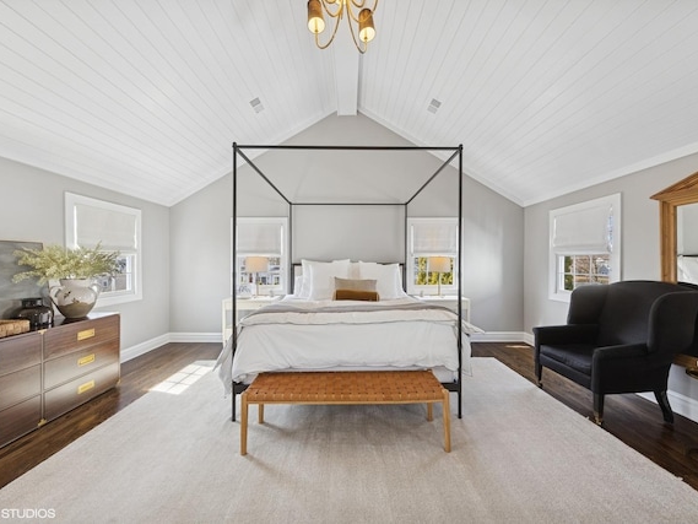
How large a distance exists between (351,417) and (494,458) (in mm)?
1070

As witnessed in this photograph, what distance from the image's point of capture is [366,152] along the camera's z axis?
522cm

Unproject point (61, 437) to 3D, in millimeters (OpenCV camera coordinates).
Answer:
(-2060, 1259, 2389)

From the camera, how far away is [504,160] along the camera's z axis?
436 centimetres

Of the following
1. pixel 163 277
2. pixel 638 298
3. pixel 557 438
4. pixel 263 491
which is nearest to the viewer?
pixel 263 491

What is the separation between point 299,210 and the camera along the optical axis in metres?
5.19

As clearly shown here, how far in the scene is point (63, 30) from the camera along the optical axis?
218 cm

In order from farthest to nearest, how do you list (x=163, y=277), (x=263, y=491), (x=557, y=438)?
(x=163, y=277) → (x=557, y=438) → (x=263, y=491)

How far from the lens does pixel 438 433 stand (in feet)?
8.05

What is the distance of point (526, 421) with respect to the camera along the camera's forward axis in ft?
8.63

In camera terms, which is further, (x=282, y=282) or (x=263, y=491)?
(x=282, y=282)

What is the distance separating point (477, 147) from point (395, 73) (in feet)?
4.74

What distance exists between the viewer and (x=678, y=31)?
2024mm

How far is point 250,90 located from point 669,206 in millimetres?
4221

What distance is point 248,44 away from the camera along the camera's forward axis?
3149mm

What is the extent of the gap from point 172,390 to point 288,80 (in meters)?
3.62

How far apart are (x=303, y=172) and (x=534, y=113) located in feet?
10.3

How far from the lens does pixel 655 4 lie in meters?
1.97

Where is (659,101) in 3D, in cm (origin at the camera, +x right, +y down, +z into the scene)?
(230, -119, 250)

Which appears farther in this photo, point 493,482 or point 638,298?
point 638,298

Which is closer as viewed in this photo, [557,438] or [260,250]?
[557,438]

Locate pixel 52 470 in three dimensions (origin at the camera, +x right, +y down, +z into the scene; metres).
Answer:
(-1.78, 1.25, 1.99)

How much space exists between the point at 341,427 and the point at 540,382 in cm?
210
